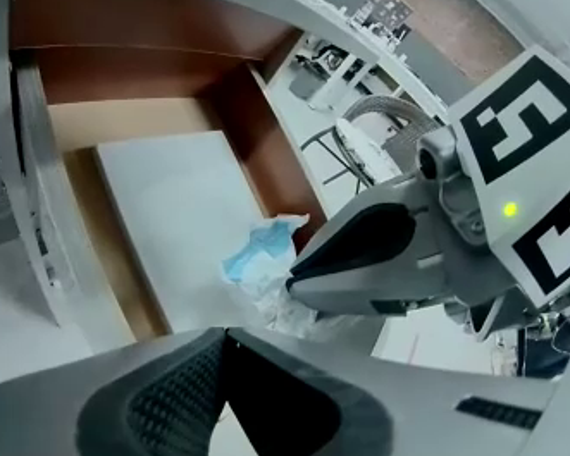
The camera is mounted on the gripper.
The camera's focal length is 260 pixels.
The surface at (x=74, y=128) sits 13 cm from the camera.
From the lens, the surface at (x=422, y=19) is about 359 cm away.
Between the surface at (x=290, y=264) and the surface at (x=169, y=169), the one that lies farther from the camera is the surface at (x=290, y=264).
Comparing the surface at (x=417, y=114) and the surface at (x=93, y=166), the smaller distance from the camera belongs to the surface at (x=93, y=166).
